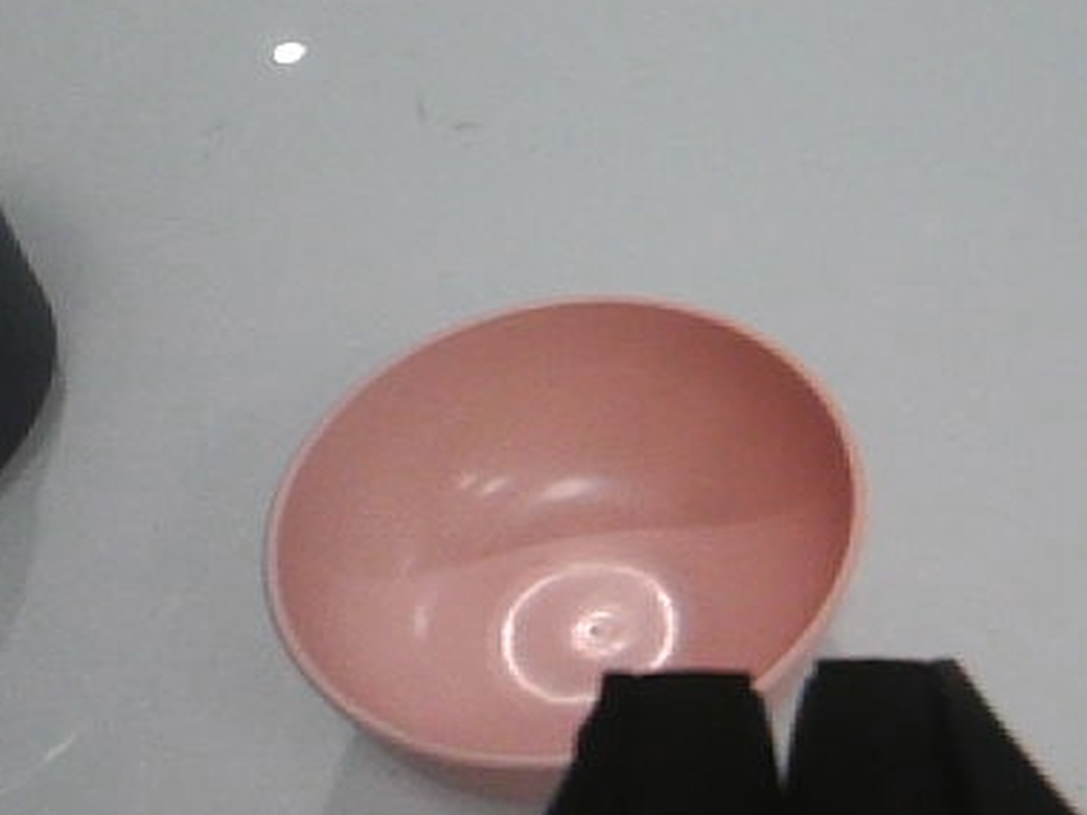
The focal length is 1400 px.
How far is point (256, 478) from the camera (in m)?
0.407
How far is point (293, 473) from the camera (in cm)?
32.6
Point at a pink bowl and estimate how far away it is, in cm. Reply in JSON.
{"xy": [576, 493], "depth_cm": 37.3}
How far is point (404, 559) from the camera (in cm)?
35.0
